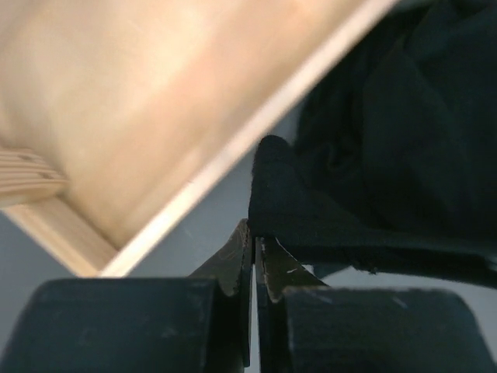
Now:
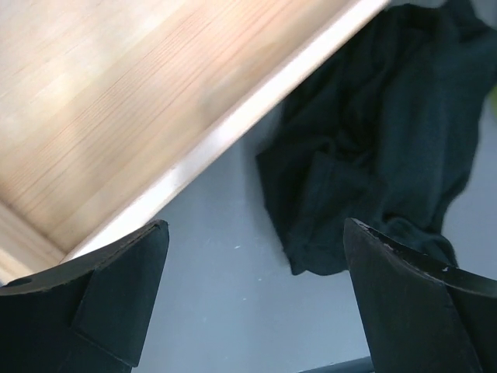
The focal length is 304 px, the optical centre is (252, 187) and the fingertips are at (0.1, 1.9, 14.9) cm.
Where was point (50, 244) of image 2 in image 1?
[108, 244]
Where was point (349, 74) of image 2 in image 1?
[352, 79]
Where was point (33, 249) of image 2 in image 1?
[95, 248]
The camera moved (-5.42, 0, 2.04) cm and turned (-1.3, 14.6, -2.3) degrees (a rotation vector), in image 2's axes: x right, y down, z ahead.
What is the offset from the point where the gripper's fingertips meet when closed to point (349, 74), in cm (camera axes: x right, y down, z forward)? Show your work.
Match in image 1: (352, 79)
Lens distortion: small
Without the rotation = (352, 79) rotated by (1.3, -14.6, 2.3) degrees = (276, 79)
Shift in x = 276 - 349 = -73 px
Pixels from centre = 276 - 252 = 24 px
Depth = (focal length × move right - pixels from centre × move ahead) / shift = (304 × (-5.42) - 24 × 2.04) / (-73) = (-1647.68 - 48.96) / (-73) = -1696.64 / (-73) = 23.2 cm
Right of the camera = (x - centre x) × depth / focal length = (349 - 252) × 23.2 / 304 = 7.4 cm
Down from the camera = (y - centre y) × depth / focal length = (74 - 187) × 23.2 / 304 = -8.6 cm
From the fingertips = (right, down, depth) - fingertips = (7.4, -8.6, 23.2) - (0.1, 1.9, 14.9) = (7.3, -10.5, 8.3) cm
Between the fingers? no
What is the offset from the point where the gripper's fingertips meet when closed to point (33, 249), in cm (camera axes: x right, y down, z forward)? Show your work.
Match in image 1: (95, 248)
Lens distortion: small
Without the rotation = (95, 248) rotated by (1.3, -14.6, 2.3) degrees = (-23, 243)
Shift in x = -23 - 33 = -56 px
Pixels from centre = -23 - 252 = -275 px
Depth = (focal length × move right - pixels from centre × move ahead) / shift = (304 × (-5.42) - (-275) × 2.04) / (-56) = (-1647.68 - (-561)) / (-56) = -1086.68 / (-56) = 19.4 cm
Right of the camera ≈ -14.2 cm
Down from the camera ≈ 4.0 cm
From the fingertips = (right, down, depth) - fingertips = (-14.2, 4.0, 19.4) - (0.1, 1.9, 14.9) = (-14.3, 2.1, 4.5) cm
Between the fingers? no
